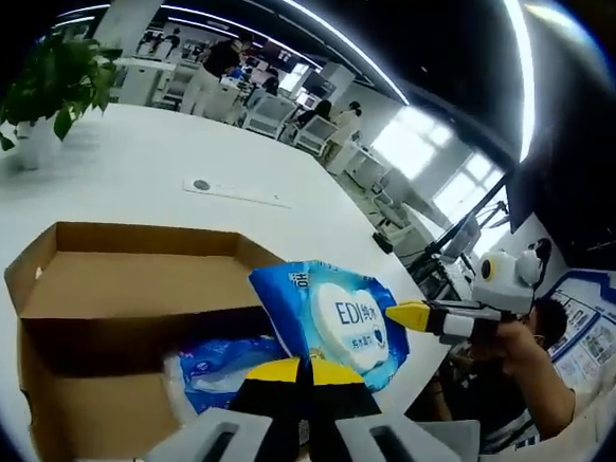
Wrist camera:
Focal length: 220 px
the camera and the surface at (146,325) less than 0.29 metres apart? Write 1 for yes and 0 for no.
1
the camera and the surface at (451,327) less than 0.1 metres apart? Write 1 for yes and 0 for no.
0
the camera and the surface at (487,162) less than 1.3 metres apart? Write 1 for yes and 0 for no.
0
the camera and the surface at (202,108) less than 3.9 metres apart? Write 1 for yes and 0 for no.
1
the camera and the surface at (209,164) less than 1.3 metres apart? Write 1 for yes and 0 for no.
1
the camera and the surface at (330,328) less than 0.06 metres apart? Write 1 for yes and 0 for no.
0
For this image, determine the depth of the surface at (435,198). (in m) Just the number.
4.022
